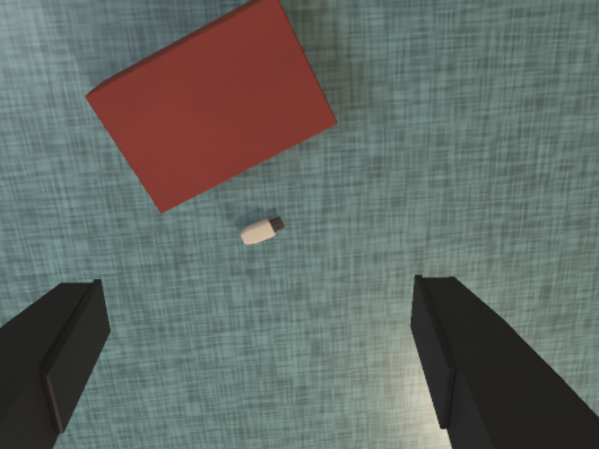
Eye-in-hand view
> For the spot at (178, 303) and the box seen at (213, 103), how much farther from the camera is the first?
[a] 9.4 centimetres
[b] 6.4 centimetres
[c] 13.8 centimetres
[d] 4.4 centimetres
a
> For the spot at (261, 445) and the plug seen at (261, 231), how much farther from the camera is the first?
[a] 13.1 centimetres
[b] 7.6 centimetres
b
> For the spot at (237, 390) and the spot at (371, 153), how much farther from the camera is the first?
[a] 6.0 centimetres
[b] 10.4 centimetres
a
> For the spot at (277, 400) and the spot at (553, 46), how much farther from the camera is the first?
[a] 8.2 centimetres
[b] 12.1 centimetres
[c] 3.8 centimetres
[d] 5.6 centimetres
a
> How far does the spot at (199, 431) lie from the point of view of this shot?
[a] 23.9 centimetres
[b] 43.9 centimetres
b
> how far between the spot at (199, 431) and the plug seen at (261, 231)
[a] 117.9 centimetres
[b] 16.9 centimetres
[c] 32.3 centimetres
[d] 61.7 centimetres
b
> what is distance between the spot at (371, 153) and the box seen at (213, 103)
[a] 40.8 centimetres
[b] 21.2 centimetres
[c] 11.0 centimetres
c
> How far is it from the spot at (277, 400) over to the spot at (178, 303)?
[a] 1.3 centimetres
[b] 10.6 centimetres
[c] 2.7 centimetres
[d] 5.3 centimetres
b
